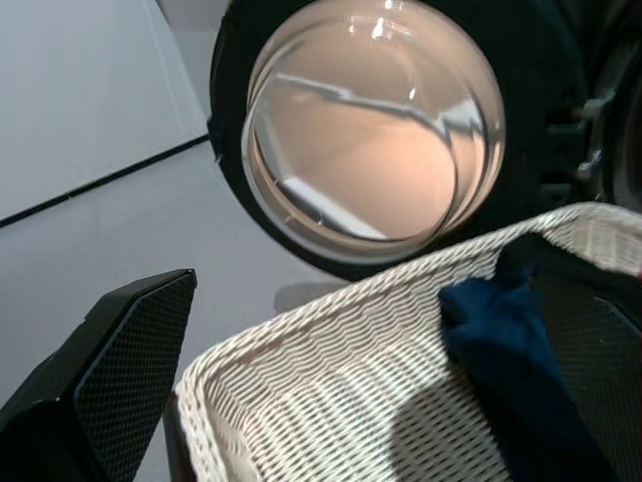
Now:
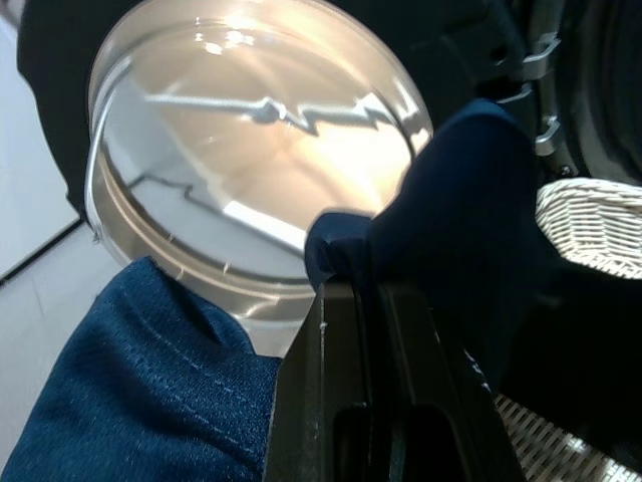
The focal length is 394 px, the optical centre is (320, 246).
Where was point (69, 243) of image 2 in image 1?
[132, 181]
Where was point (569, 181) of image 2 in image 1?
[597, 204]
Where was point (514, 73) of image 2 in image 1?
[575, 110]
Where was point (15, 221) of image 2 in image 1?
[94, 148]
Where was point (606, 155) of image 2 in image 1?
[630, 192]
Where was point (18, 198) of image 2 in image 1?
[103, 129]
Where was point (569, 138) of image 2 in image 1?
[605, 173]
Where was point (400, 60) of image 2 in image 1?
[497, 81]
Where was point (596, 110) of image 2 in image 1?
[630, 154]
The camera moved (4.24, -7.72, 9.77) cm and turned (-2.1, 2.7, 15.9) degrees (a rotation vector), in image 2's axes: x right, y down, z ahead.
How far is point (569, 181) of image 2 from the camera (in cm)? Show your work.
In image 1: (597, 204)
Lens distortion: small
With the camera's turn undone = (597, 204) rotated by (2.1, -2.7, -15.9) degrees = (549, 121)
Parallax in y = 121 − 181 = -60 px
Pixels from centre = 121 − 246 = -125 px
Depth = (focal length × move down − pixels from centre × move ahead) / parallax = (394 × (-7.72) − (-125) × 9.77) / (-60) = (-3041.68 − (-1221.25)) / (-60) = -1820.43 / (-60) = 30.3 cm
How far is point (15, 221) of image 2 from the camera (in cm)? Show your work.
In image 1: (94, 148)
Lens distortion: too large to triangulate
Depth by eye ≈ 132.5 cm
